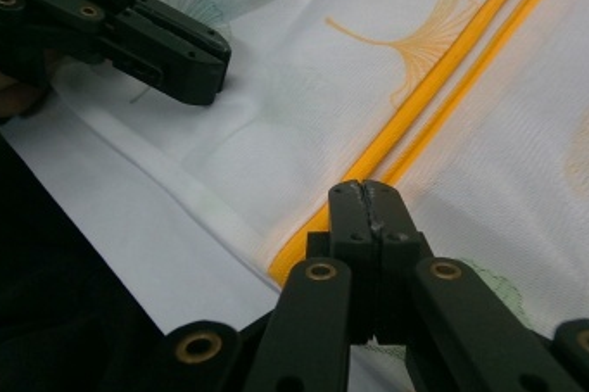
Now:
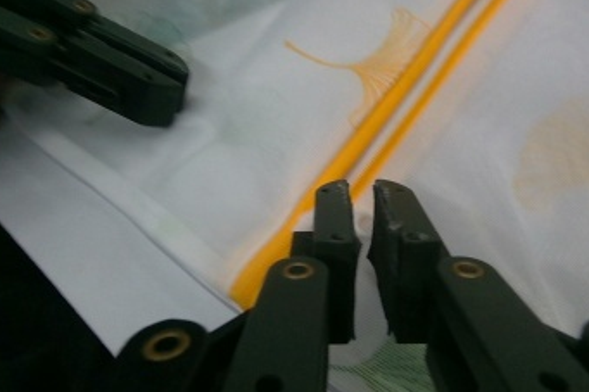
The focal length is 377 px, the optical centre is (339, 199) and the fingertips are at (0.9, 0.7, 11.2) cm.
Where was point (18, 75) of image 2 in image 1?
[68, 52]
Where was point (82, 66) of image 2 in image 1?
[128, 44]
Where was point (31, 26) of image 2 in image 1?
[82, 4]
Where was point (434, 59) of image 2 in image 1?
[481, 37]
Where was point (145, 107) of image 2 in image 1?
[188, 85]
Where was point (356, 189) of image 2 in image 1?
[395, 173]
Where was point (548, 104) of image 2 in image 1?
out of view
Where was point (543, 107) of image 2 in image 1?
out of view
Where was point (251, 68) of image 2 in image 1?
[291, 46]
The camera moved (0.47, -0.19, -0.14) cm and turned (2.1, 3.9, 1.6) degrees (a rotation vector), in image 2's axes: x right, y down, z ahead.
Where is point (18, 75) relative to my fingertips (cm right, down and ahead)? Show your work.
Same point in image 1: (68, 52)
Lens distortion: small
Without the rotation = (68, 52) rotated by (-2.1, -3.9, -1.6) degrees = (27, 69)
Parallax in x = 27 - 18 = 9 px, too small to triangulate
Depth by eye ≈ 13.3 cm
Right of the camera ≈ -11.5 cm
Down from the camera ≈ -4.5 cm
Offset = (right, down, depth) - fingertips = (-11.5, -4.5, 13.3) - (0.9, 0.7, 11.2) = (-12.4, -5.2, 2.1) cm
If I closed now, would that point be between the fingertips? no
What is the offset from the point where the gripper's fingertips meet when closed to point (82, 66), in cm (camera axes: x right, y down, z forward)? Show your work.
Same point in image 1: (128, 44)
Lens distortion: small
Without the rotation = (128, 44) rotated by (-2.1, -3.9, -1.6) degrees = (92, 60)
Parallax in x = 92 - 82 = 10 px
Pixels from centre = 92 - 339 = -247 px
Depth = (focal length * move right - pixels from centre * move ahead) / parallax = (377 * 0.47 - (-247) * (-0.14)) / 10 = (177.19 - 34.58) / 10 = 142.61 / 10 = 14.3 cm
Right of the camera ≈ -9.9 cm
Down from the camera ≈ -5.1 cm
Offset = (right, down, depth) - fingertips = (-9.9, -5.1, 14.3) - (0.9, 0.7, 11.2) = (-10.8, -5.8, 3.1) cm
If I closed now, would that point be between the fingertips? no
